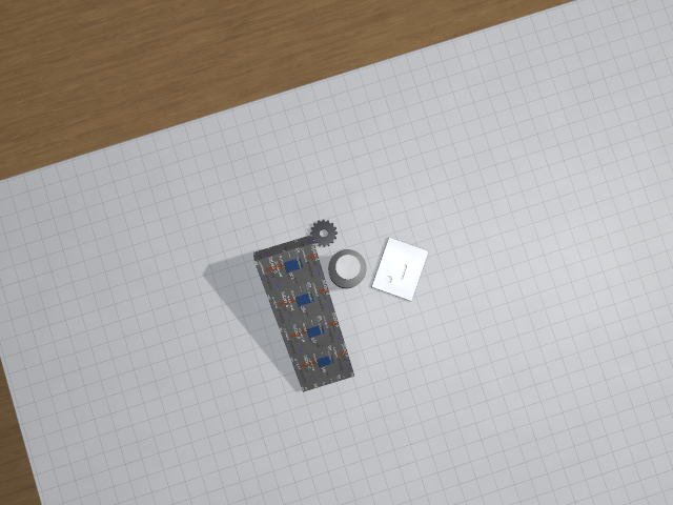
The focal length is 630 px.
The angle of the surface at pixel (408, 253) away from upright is 90 degrees.
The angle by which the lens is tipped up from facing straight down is 4 degrees.
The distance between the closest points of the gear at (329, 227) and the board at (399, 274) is 6.9 cm.
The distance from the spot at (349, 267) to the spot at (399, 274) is 13.0 cm.
